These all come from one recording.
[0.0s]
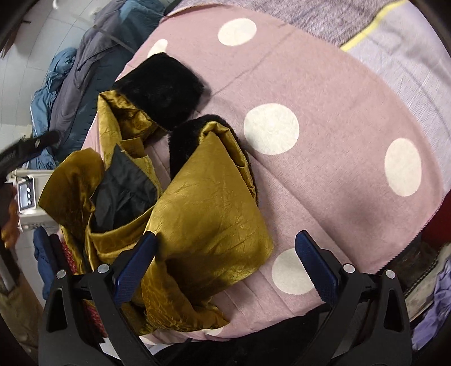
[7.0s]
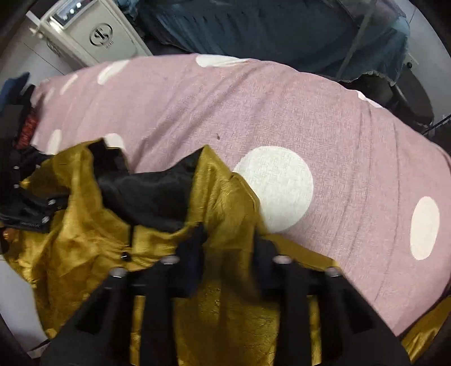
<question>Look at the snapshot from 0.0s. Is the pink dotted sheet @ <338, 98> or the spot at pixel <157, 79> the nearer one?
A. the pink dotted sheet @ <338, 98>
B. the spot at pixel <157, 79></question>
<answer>A</answer>
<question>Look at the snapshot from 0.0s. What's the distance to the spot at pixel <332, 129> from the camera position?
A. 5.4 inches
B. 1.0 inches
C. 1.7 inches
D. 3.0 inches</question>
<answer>A</answer>
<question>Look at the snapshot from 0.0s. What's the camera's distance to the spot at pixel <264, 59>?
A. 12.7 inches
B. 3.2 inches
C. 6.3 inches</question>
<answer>C</answer>
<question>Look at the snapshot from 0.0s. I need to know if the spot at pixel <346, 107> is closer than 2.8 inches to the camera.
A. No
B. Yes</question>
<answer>A</answer>
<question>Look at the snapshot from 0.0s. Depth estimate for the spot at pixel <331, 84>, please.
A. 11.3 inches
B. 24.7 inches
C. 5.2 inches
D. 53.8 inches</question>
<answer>C</answer>
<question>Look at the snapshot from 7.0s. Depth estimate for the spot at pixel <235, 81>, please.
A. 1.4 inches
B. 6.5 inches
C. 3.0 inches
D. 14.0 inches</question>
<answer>B</answer>
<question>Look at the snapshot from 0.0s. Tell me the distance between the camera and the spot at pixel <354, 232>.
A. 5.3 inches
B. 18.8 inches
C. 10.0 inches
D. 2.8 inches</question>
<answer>A</answer>
